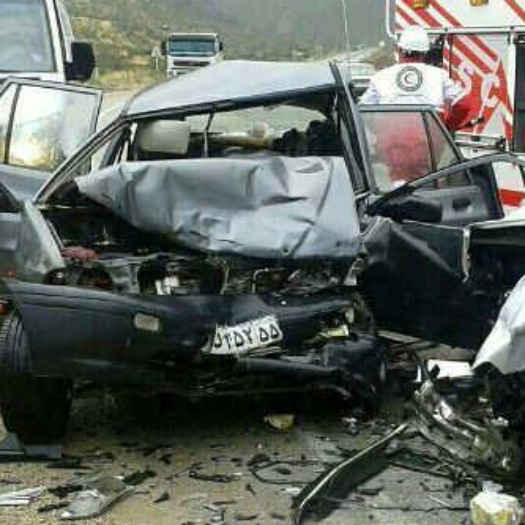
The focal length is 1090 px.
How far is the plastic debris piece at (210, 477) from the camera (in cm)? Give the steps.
Opposite edges: (187, 475), (238, 479)
True size ~ 22.3 cm
Size in the image = sqrt((238 - 187)**2 + (479 - 475)**2) = 51 px
Distance from the camera = focal length * true size / size in the image = 1090 * 22.3 / 51 = 476.6 cm
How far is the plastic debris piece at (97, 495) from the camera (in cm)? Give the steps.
Opposite edges: (63, 520), (122, 478)
True size ~ 30.3 cm
Size in the image = sqrt((122 - 63)**2 + (520 - 478)**2) = 72 px
Distance from the camera = focal length * true size / size in the image = 1090 * 30.3 / 72 = 458.7 cm
